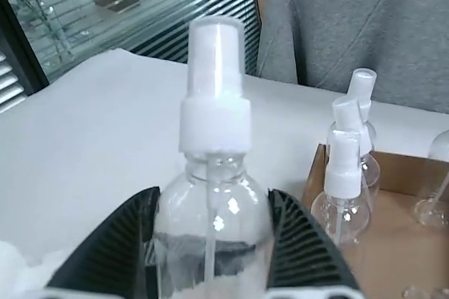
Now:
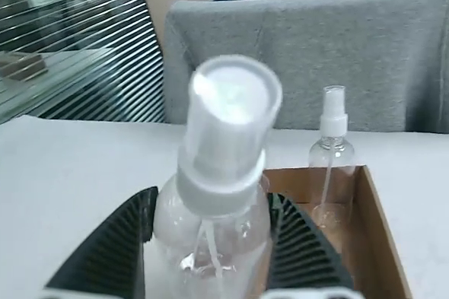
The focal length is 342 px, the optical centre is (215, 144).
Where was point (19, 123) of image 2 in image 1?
[112, 56]
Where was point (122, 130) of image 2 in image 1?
hidden
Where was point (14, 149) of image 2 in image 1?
[106, 82]
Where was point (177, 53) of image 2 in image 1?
[282, 1]
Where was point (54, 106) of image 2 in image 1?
[144, 42]
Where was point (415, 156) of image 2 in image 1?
out of view
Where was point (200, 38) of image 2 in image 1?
out of view
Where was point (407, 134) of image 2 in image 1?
out of view
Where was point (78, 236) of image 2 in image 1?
[160, 179]
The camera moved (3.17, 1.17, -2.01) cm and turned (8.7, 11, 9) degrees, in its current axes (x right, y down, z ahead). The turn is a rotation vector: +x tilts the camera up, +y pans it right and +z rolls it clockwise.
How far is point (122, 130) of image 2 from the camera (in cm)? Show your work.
Match in image 1: hidden, so can't triangulate
Depth by eye ≈ 64.8 cm
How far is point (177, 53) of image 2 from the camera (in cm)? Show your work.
Match in image 1: (282, 1)
Lens distortion: small
Corrected for the turn = (282, 1) rotated by (-8.7, -11, -9) degrees = (196, 57)
Shift in x = 196 − 177 = 19 px
Pixels from centre = 196 − 215 = -19 px
Depth = (focal length × move right − pixels from centre × move ahead) / shift = (342 × 3.17 − (-19) × (-2.01)) / 19 = (1084.14 − 38.19) / 19 = 1045.95 / 19 = 55.1 cm
